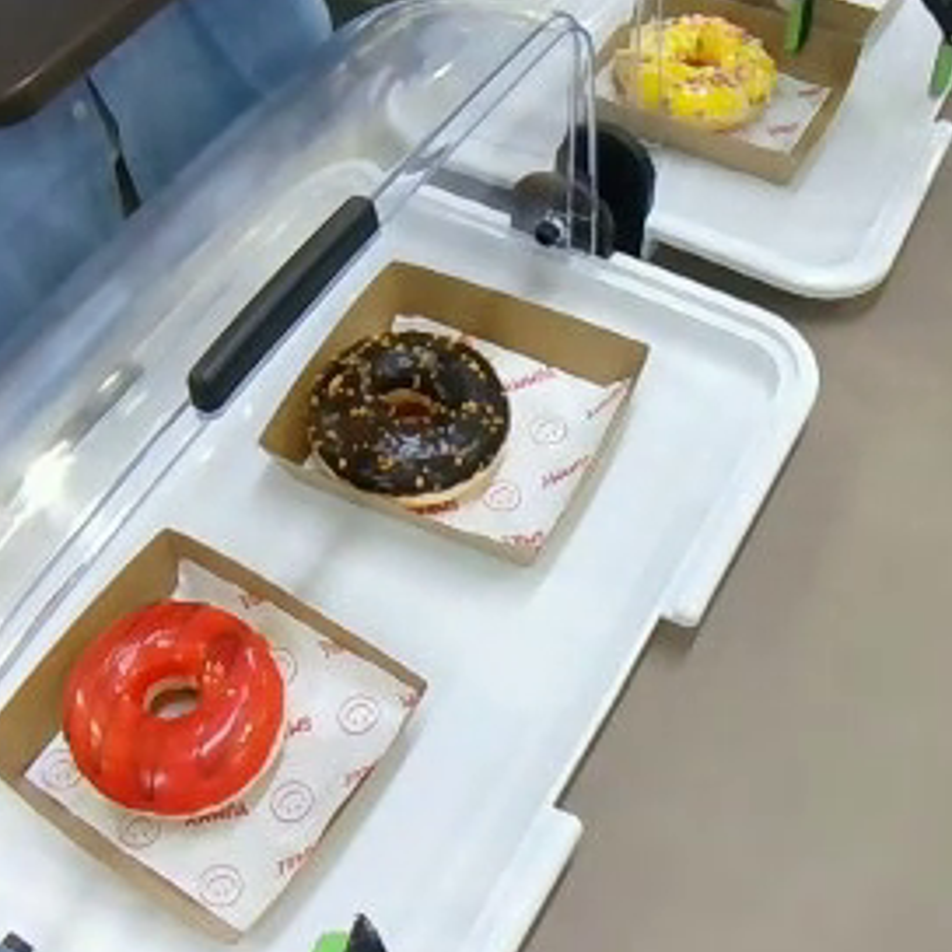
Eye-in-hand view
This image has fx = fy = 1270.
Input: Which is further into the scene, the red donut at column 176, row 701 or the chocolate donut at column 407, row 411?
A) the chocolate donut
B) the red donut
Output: A) the chocolate donut
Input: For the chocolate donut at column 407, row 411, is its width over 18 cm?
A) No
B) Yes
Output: A) No
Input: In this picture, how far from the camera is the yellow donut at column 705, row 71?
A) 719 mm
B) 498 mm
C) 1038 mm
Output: A) 719 mm
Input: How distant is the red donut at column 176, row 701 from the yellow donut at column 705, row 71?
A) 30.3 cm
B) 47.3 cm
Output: B) 47.3 cm
